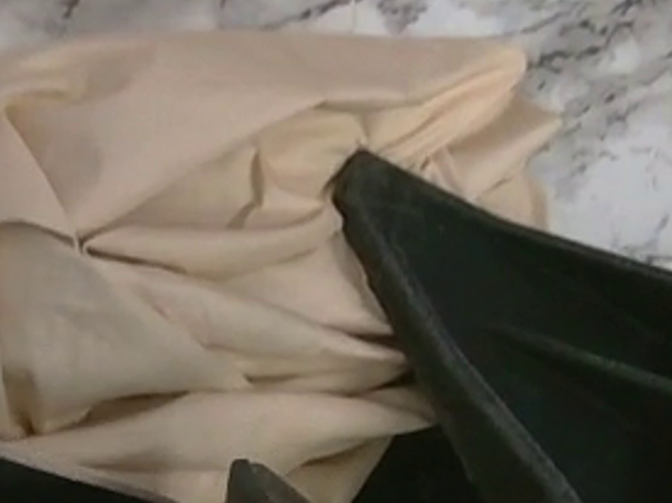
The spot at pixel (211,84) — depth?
17.2 cm.
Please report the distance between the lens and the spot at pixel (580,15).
28.8 cm.
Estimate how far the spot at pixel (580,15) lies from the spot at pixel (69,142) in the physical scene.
17.0 cm.
